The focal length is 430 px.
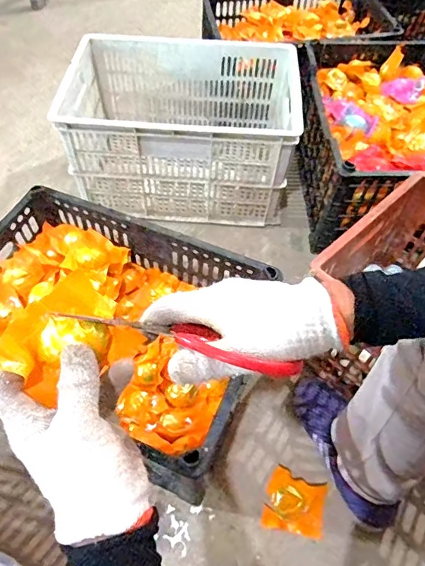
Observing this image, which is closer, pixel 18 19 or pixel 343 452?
pixel 343 452

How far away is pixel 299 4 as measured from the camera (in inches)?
46.52

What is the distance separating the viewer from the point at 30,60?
4.319 feet

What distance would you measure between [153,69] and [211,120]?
18.6cm

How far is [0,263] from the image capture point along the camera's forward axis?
659mm

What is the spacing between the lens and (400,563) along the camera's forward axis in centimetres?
64.5

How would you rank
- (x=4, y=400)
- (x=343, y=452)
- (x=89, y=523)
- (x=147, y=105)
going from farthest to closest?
(x=147, y=105) → (x=343, y=452) → (x=4, y=400) → (x=89, y=523)

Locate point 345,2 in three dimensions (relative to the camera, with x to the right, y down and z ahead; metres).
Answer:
(0.369, -0.780, 1.188)

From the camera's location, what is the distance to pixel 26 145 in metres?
1.115

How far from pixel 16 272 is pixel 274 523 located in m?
0.546

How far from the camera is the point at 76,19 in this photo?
1449mm

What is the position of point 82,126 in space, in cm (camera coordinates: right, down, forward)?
(-23.9, -28.8, 77.7)

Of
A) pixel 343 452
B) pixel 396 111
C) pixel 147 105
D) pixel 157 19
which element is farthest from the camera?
pixel 157 19

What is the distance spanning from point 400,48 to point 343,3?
349 mm

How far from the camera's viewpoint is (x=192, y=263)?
2.315 feet

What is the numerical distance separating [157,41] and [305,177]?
1.504ft

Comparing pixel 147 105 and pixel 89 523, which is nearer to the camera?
pixel 89 523

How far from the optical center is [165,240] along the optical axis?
0.689 meters

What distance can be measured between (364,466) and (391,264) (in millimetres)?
444

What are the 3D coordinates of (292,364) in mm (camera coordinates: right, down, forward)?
(57, 58, 315)

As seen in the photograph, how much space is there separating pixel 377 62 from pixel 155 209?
643 mm

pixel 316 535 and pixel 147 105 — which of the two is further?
pixel 147 105

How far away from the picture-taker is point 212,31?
1169 mm
